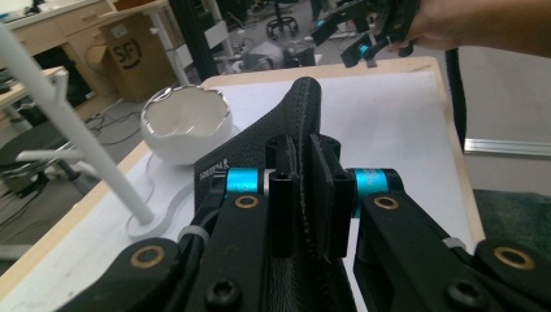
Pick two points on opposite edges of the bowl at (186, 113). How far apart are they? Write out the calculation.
Real size ≈ 13.6 cm
Opposite edges: (148, 145), (222, 96)
Size in the image = √((222 − 148)² + (145 − 96)²) = 89 px
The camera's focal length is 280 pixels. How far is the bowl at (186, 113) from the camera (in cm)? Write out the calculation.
Distance = focal length × real size ÷ size in the image = 280 × 13.6 ÷ 89 = 42.8 cm
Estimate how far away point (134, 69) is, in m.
2.423
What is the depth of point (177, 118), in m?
0.467
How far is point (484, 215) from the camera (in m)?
0.358
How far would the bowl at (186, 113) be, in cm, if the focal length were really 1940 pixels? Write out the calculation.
Distance = focal length × real size ÷ size in the image = 1940 × 13.6 ÷ 89 = 296.4 cm
